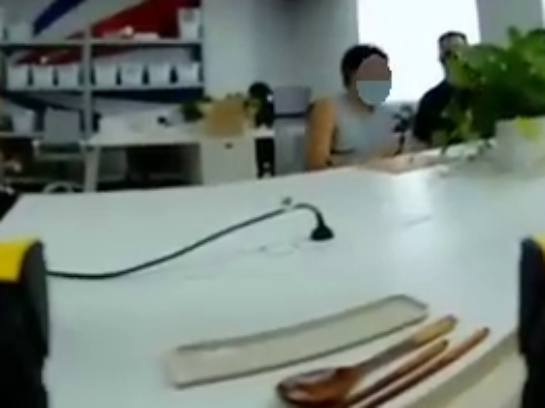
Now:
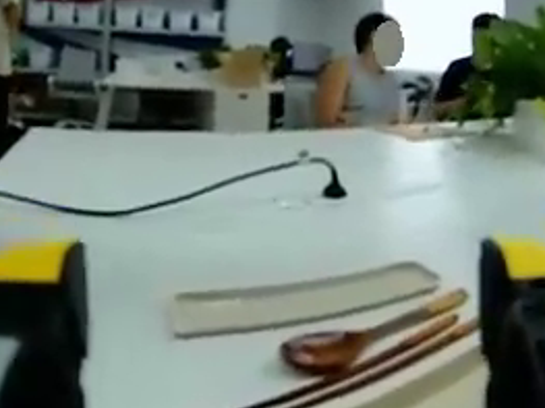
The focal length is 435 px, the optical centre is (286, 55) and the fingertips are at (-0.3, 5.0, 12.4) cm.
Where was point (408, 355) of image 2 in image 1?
[401, 383]
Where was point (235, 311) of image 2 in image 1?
[231, 358]
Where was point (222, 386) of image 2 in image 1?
out of view
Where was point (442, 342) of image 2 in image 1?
[433, 368]
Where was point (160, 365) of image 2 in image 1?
out of view
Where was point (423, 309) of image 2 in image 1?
[411, 339]
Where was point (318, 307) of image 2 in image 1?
[311, 347]
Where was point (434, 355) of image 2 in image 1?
[426, 380]
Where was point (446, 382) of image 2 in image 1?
[439, 404]
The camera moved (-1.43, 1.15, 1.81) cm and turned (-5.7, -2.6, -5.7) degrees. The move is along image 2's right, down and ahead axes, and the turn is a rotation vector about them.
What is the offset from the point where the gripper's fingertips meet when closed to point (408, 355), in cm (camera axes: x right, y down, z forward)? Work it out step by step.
Match in image 1: (401, 383)
Lens distortion: too large to triangulate
Depth ≈ 24.1 cm
Right of the camera ≈ 8.5 cm
Down from the camera ≈ 21.0 cm
Offset = (right, down, depth) - fingertips = (8.5, 21.0, 24.1) - (-0.3, 5.0, 12.4) = (8.8, 16.0, 11.7) cm
Between the fingers? no
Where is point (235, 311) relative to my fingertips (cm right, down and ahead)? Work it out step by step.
Match in image 1: (231, 358)
Lens distortion: too large to triangulate
Depth ≈ 30.4 cm
Right of the camera ≈ -4.1 cm
Down from the camera ≈ 20.6 cm
Offset = (right, down, depth) - fingertips = (-4.1, 20.6, 30.4) - (-0.3, 5.0, 12.4) = (-3.8, 15.6, 18.0) cm
Between the fingers? no
